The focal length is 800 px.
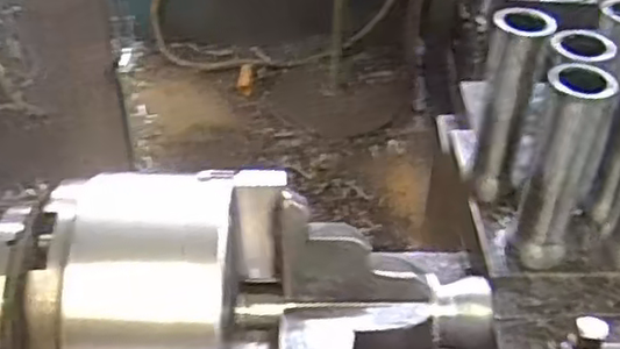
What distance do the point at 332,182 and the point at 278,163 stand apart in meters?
0.176

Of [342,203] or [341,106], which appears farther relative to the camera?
[341,106]

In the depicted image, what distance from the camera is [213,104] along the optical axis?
96.87 inches

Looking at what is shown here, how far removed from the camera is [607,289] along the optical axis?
71.6cm

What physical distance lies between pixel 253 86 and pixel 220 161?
31.4 centimetres

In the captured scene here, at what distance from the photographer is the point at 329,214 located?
2.088m

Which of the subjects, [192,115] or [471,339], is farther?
[192,115]

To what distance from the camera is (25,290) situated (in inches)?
19.94

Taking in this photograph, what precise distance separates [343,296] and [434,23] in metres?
1.948

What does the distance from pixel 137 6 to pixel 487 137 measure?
6.310 ft

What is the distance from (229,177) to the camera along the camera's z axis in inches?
22.35

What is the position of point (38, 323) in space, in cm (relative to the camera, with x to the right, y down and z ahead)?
(-16.7, 9.2, 49.5)

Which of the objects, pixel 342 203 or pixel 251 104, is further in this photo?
pixel 251 104

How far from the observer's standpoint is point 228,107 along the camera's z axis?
2469mm

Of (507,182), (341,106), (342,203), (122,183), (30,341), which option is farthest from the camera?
(341,106)

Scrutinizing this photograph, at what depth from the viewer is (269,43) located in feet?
8.564

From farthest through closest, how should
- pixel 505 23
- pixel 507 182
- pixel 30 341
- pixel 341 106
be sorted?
pixel 341 106
pixel 507 182
pixel 505 23
pixel 30 341

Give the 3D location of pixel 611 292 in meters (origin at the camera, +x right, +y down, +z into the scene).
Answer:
(0.274, 0.107, 0.711)

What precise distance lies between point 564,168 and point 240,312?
0.990ft

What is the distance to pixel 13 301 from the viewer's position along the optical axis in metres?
0.509

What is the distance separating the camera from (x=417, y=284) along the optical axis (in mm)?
566

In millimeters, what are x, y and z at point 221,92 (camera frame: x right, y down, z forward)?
(-271, -252, 2472)

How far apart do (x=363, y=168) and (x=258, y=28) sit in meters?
0.723
